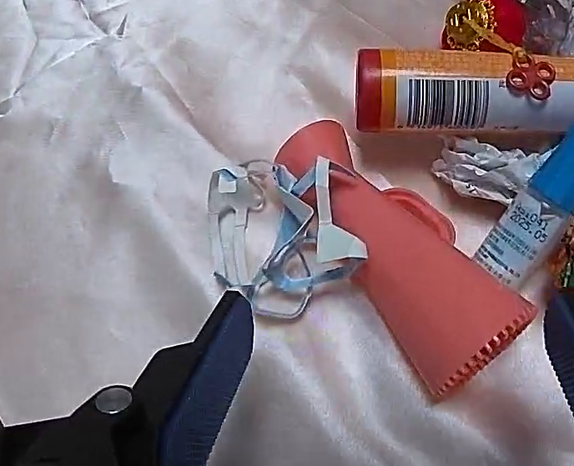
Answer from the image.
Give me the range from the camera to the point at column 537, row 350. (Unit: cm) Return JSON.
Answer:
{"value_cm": 14.5}
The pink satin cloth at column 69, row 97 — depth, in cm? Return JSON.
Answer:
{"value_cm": 21.7}
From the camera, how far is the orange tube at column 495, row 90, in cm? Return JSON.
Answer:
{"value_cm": 14.4}
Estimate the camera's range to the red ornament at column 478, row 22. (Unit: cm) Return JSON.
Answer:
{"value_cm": 17.3}
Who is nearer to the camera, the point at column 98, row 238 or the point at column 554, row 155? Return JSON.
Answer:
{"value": "point at column 554, row 155"}
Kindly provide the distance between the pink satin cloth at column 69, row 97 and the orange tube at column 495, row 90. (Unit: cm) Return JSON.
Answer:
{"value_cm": 18.2}
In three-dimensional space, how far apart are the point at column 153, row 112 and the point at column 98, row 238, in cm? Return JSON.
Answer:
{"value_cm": 5.8}
